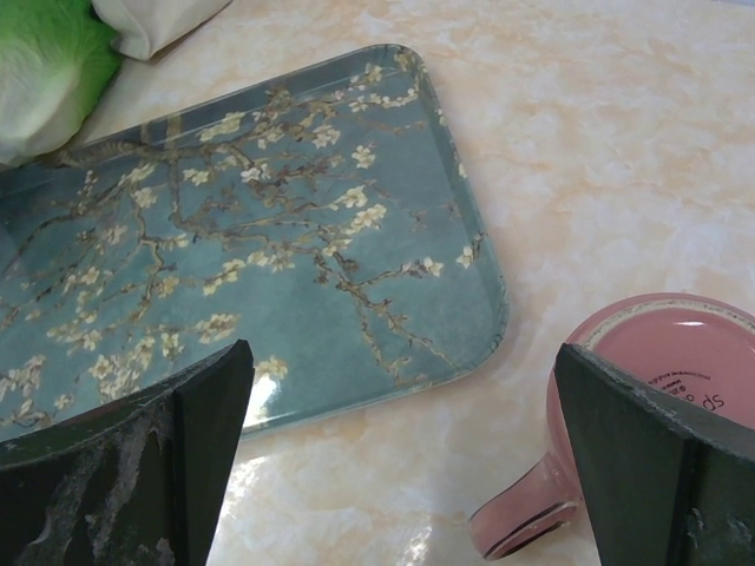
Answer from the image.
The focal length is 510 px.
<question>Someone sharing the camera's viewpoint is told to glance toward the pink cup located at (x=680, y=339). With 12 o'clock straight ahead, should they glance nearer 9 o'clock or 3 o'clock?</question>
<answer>3 o'clock</answer>
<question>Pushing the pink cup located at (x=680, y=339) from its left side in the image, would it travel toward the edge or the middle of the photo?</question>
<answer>the edge</answer>
